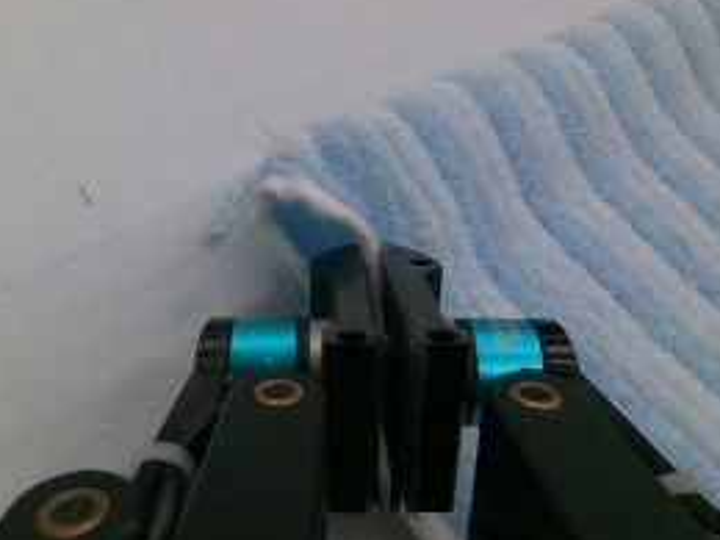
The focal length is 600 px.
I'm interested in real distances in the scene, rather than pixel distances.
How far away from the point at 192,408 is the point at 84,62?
0.10m

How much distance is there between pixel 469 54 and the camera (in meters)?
0.17

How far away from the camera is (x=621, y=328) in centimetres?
11.7

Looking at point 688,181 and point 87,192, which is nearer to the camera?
point 87,192

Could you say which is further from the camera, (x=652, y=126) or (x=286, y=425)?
(x=652, y=126)

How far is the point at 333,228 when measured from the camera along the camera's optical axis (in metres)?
0.10

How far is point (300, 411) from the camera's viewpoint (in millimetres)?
66

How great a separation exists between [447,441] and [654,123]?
12.8 cm

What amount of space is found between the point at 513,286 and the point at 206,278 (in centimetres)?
5.9

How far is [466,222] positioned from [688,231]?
0.07 metres

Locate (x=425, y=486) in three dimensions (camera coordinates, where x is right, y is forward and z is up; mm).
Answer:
(8, 79, -28)

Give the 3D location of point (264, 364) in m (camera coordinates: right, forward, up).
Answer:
(-0.013, 0.079, -0.012)

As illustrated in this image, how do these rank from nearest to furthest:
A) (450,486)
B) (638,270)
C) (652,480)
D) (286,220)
(652,480)
(450,486)
(286,220)
(638,270)

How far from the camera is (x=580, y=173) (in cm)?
15.3

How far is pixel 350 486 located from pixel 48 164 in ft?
0.29

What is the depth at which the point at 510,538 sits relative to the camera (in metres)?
0.07

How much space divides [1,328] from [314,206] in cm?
5.7

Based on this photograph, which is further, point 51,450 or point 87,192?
point 87,192

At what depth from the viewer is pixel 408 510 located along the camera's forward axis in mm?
81

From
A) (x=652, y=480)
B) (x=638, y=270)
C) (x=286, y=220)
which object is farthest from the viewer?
(x=638, y=270)

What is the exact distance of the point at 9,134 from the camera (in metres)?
0.12

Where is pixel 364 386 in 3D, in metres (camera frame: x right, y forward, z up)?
(0.000, 0.077, -0.015)

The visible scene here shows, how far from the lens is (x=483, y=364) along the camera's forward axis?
8.0 cm
